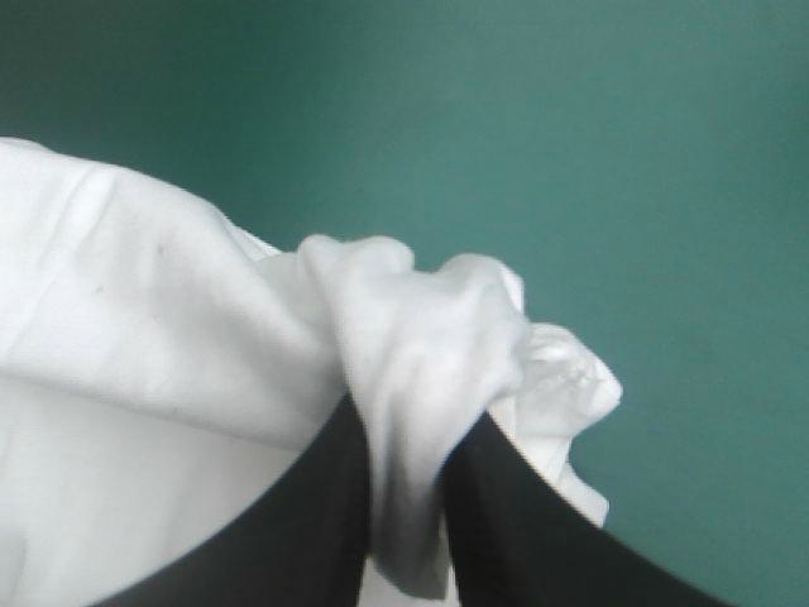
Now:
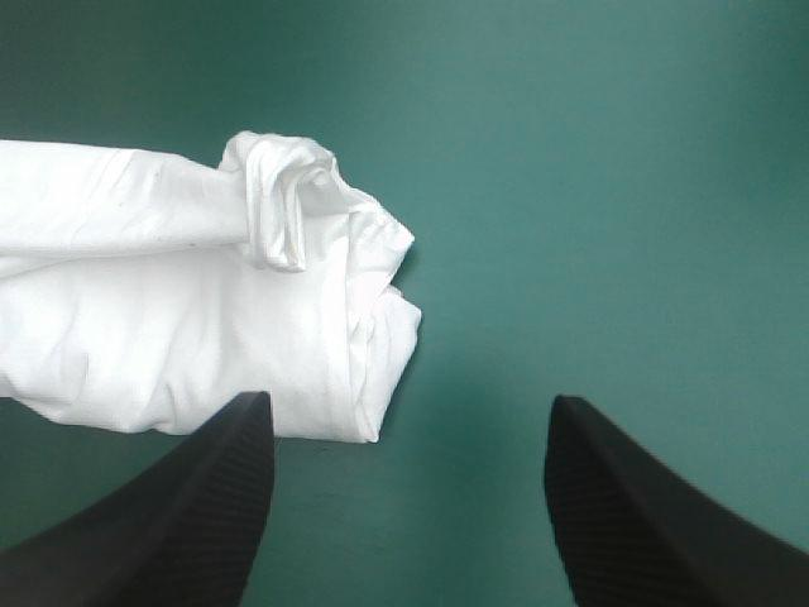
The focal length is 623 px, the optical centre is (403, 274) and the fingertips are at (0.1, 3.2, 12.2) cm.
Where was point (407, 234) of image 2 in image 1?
[611, 385]
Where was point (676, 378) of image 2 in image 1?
out of view
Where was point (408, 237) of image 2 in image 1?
[612, 390]
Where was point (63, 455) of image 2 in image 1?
out of view
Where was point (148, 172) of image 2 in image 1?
[146, 236]
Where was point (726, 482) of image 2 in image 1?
out of view
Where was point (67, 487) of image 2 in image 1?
out of view
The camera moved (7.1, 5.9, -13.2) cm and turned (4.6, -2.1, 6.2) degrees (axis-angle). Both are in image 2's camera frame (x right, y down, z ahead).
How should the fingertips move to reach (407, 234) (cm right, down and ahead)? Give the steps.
In image 1: (611, 385)
Lens distortion: small
With the camera's turn undone = (611, 385) rotated by (-4.6, 2.1, -6.2) degrees = (654, 414)
Disparity in x = 654 - 407 = 247 px
Pixels from centre = 654 - 403 = 251 px
Depth = (focal length * move right - pixels from centre * move ahead) / disparity = (623 * 7.1 - 251 * (-13.2)) / 247 = (4423.3 - (-3313.2)) / 247 = 7736.5 / 247 = 31.3 cm
Right of the camera = (x - centre x) * depth / focal length = (407 - 403) * 31.3 / 623 = 0.2 cm
Down from the camera = (y - centre y) * depth / focal length = (234 - 274) * 31.3 / 623 = -2.0 cm
Offset = (right, down, depth) - fingertips = (0.2, -2.0, 31.3) - (0.1, 3.2, 12.2) = (0.1, -5.2, 19.1) cm
Between the fingers? no
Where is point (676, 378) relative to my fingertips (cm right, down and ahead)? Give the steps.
In image 1: out of view, so can't triangulate
Depth by eye ~ 30.1 cm
Right of the camera = (x - centre x) * depth / focal length = (676 - 403) * 30.1 / 623 = 13.2 cm
Down from the camera = (y - centre y) * depth / focal length = (378 - 274) * 30.1 / 623 = 5.0 cm
Offset = (right, down, depth) - fingertips = (13.2, 5.0, 30.1) - (0.1, 3.2, 12.2) = (13.1, 1.8, 17.9) cm
Between the fingers? no
